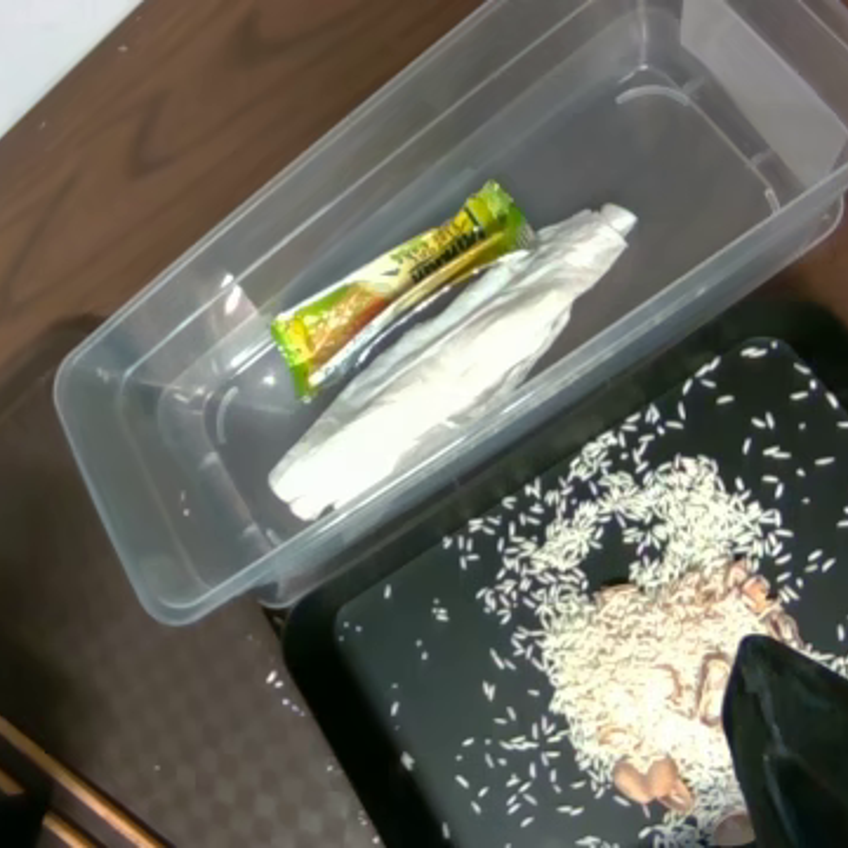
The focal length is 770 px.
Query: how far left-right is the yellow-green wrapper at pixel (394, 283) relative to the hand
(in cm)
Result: right 2.4 cm
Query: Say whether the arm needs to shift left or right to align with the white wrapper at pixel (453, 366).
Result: right
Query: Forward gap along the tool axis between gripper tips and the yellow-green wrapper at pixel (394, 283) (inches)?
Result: 11.3 in
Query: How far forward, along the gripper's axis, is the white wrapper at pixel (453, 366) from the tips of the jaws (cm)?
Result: 25.6 cm
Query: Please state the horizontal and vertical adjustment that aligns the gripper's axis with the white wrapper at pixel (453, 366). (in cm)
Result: right 5.0 cm / down 5.1 cm
